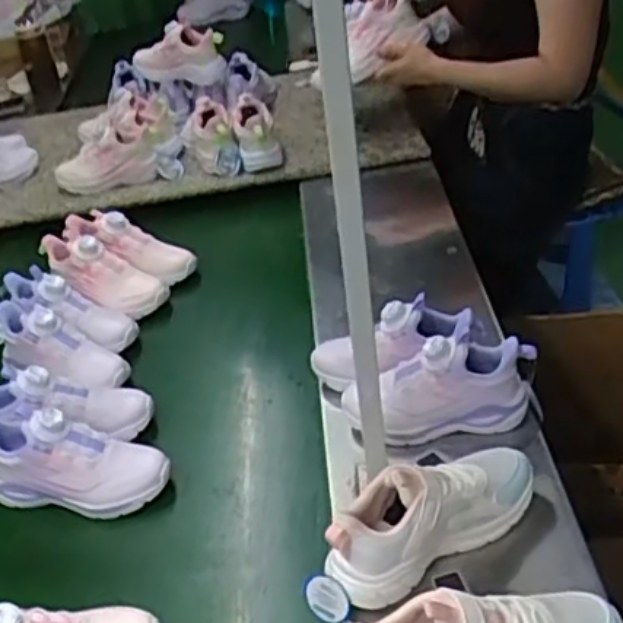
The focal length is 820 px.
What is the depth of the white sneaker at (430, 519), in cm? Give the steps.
Edges: (326, 574), (521, 451)
True size across the line of sight ≈ 21.9 cm
Apparent size = √((521 − 326)² + (574 − 451)²) = 231 px
Depth = focal length × true size / apparent size = 820 × 21.9 / 231 = 77.7 cm
